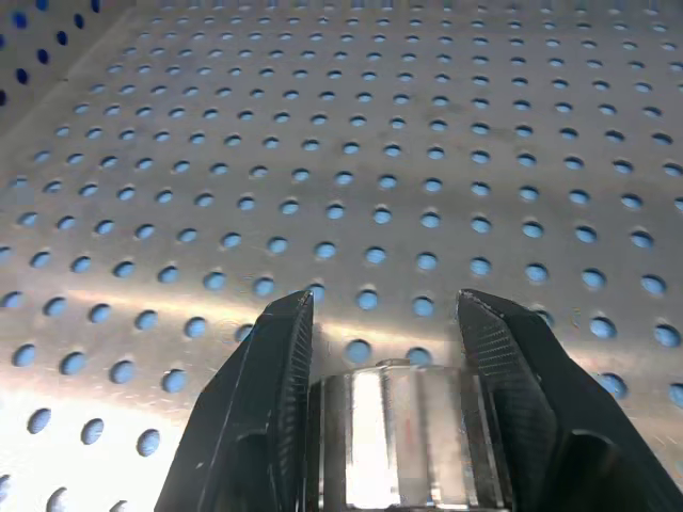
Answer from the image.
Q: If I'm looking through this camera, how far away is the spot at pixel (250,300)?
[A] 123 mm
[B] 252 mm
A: A
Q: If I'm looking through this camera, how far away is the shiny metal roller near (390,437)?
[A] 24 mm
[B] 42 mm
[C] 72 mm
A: C
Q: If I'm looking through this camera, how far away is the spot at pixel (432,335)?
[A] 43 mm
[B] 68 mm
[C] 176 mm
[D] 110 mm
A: D
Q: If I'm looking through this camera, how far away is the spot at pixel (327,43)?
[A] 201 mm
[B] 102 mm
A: A
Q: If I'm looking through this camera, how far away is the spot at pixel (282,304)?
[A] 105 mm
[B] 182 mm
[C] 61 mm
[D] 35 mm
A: A
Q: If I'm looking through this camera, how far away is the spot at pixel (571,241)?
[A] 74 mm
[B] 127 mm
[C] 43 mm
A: B
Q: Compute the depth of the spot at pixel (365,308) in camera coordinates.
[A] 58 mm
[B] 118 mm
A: B
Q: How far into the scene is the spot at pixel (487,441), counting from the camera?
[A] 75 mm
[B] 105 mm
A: A
